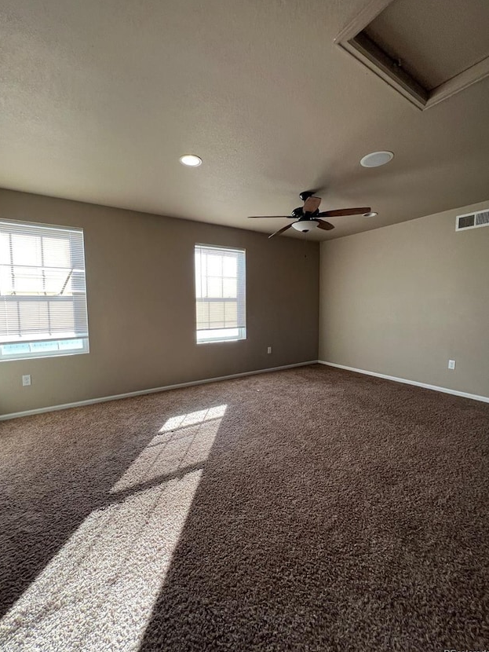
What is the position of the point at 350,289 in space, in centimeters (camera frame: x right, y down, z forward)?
(204, -71, 511)

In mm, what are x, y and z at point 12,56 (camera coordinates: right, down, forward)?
(-1209, -1399, 1360)

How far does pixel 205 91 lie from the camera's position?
1.60 metres

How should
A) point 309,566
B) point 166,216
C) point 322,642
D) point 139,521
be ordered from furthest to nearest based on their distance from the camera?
point 166,216 > point 139,521 > point 309,566 > point 322,642

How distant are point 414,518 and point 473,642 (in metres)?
0.63

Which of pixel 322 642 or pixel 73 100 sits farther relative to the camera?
pixel 73 100

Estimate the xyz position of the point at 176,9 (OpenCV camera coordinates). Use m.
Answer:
(-0.30, -1.39, 1.15)

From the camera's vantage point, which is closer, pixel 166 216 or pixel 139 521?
pixel 139 521

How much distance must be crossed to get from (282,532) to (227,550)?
33 cm

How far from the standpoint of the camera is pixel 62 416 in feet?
10.1

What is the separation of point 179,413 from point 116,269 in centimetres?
207

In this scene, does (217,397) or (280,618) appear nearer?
(280,618)

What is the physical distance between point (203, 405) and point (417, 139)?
11.1 ft

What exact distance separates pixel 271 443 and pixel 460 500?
4.53ft

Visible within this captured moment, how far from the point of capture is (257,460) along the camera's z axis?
2218mm

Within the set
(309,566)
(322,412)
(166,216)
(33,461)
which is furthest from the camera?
(166,216)

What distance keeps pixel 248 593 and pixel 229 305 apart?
3.73m

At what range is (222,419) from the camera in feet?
9.78

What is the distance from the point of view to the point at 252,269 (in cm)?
472

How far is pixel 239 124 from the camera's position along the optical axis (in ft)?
6.22

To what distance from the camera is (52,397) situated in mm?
3239

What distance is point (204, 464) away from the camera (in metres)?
2.16

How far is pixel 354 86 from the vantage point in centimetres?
156
